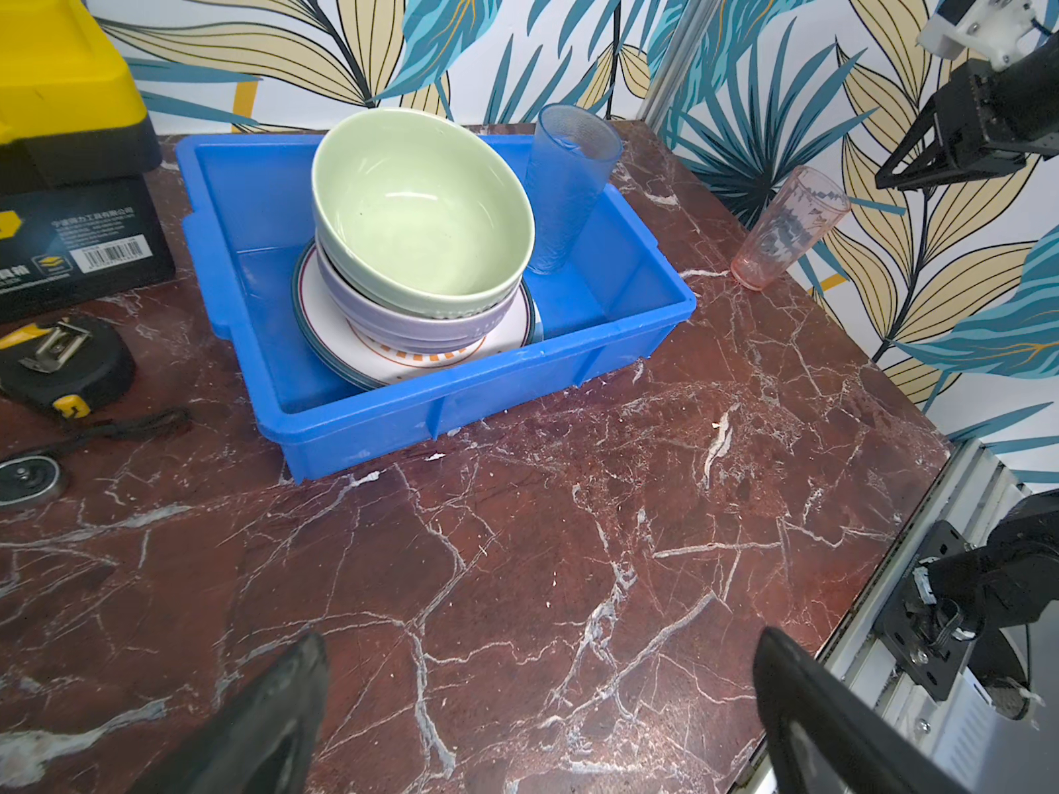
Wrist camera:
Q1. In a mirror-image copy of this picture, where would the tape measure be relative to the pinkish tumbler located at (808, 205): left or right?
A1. Right.

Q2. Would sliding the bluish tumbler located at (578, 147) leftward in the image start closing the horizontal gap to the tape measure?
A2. Yes.

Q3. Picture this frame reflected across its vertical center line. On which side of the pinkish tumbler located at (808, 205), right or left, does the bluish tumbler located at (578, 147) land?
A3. Right.

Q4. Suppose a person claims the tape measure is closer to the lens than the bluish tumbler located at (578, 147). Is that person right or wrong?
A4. Right.

